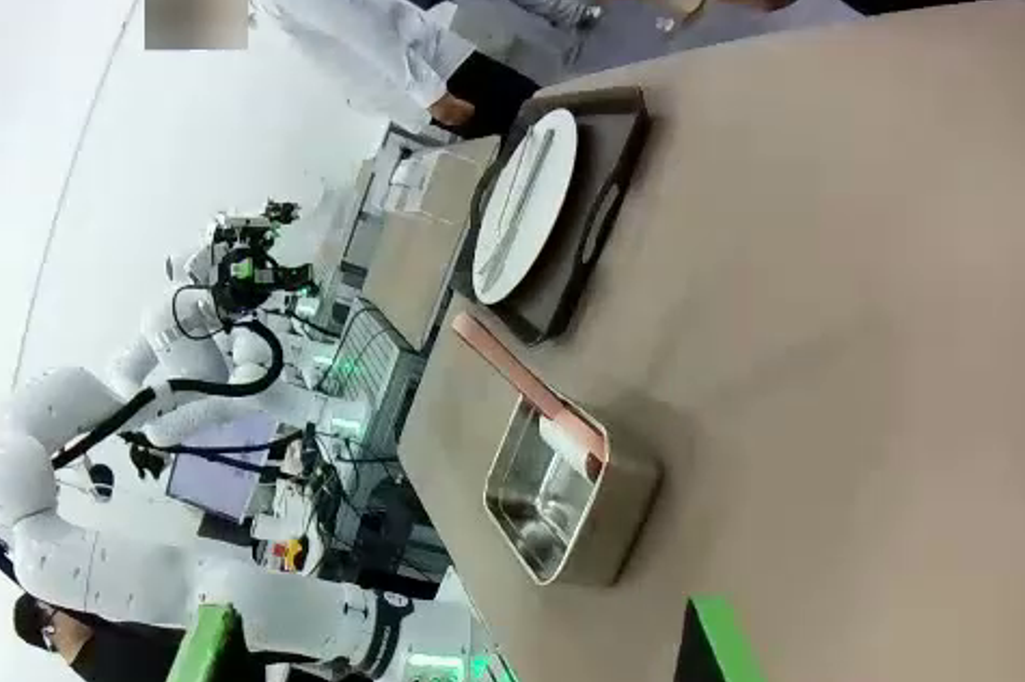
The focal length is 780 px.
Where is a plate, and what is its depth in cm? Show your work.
Pixel: (510, 229)
Edges: (483, 302), (563, 109)
Size in the image = sqrt((563 - 483)^2 + (302 - 109)^2) = 209 px
Real size: about 26.3 cm
Depth = focal length * real size / size in the image = 780 * 26.3 / 209 = 98.2 cm
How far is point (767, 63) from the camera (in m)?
0.569
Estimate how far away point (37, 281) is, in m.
3.698
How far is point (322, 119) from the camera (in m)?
3.886
